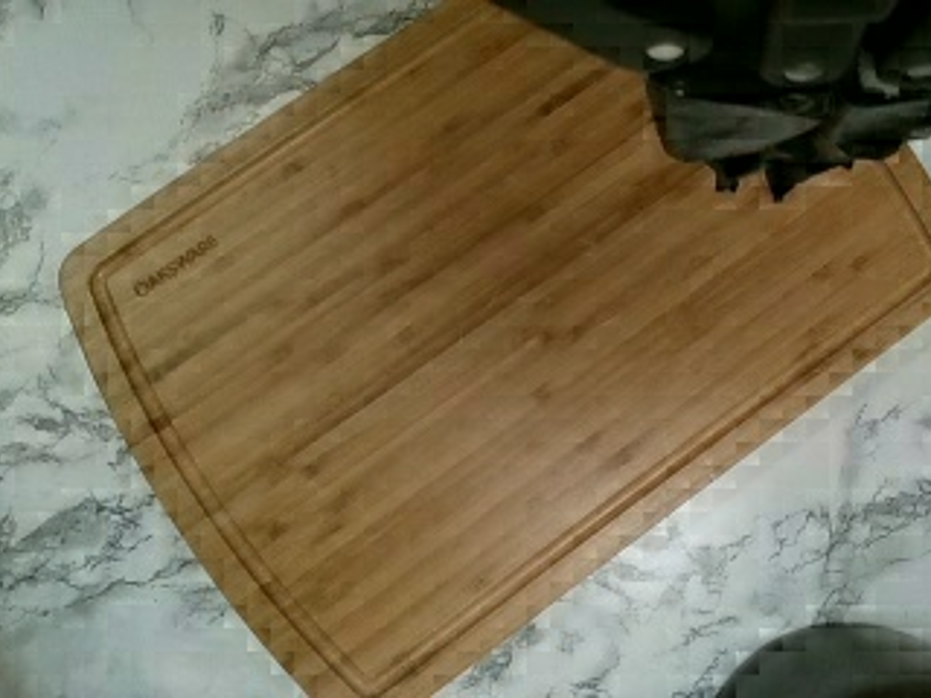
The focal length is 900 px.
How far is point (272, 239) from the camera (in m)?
0.472
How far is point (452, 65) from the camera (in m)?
0.488
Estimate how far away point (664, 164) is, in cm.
48.0
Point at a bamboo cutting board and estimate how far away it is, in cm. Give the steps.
Pixel: (507, 350)
Opposite edges: (341, 71), (669, 508)
Apparent size = sqrt((669 - 341)**2 + (508 - 71)**2) = 546 px
Physical size ~ 29.2 cm
Depth = focal length * physical size / apparent size = 900 * 29.2 / 546 = 48.1 cm
